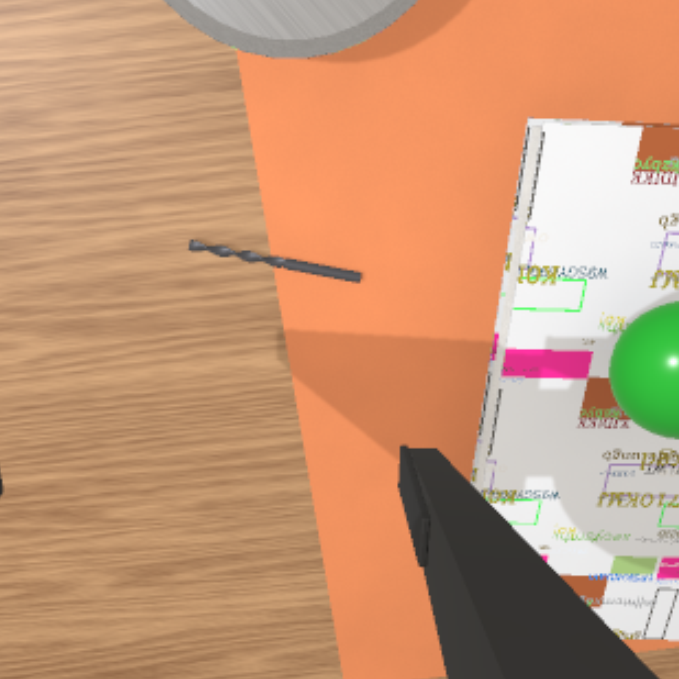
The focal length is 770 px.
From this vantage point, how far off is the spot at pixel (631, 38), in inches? 9.0 in
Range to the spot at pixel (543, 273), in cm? 23.4 cm
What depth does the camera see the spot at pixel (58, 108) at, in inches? 8.8 in
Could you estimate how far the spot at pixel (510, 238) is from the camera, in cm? 24.4 cm
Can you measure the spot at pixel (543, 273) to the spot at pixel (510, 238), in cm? 1.7 cm
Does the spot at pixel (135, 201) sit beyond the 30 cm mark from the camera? No
